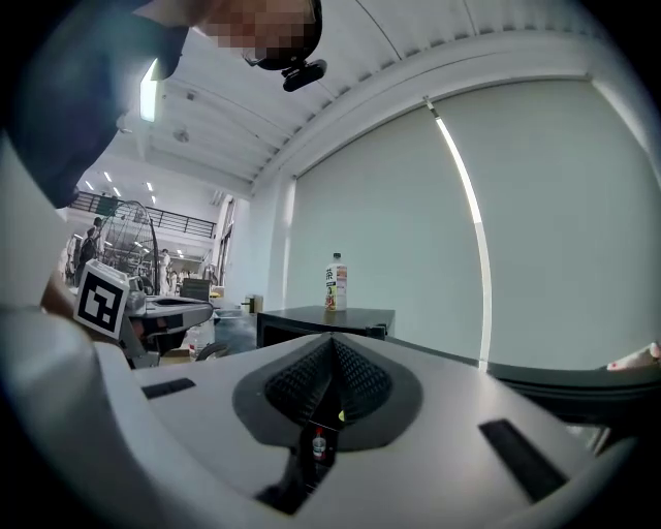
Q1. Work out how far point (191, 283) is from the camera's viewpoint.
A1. about 235.4 cm

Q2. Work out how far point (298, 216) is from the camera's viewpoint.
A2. about 204.1 cm

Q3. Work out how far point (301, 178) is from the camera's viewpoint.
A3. about 218.3 cm

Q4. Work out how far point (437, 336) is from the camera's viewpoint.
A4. about 81.6 cm

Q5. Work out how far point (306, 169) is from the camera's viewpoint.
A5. about 210.6 cm

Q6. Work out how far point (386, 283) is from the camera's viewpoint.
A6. about 111.2 cm

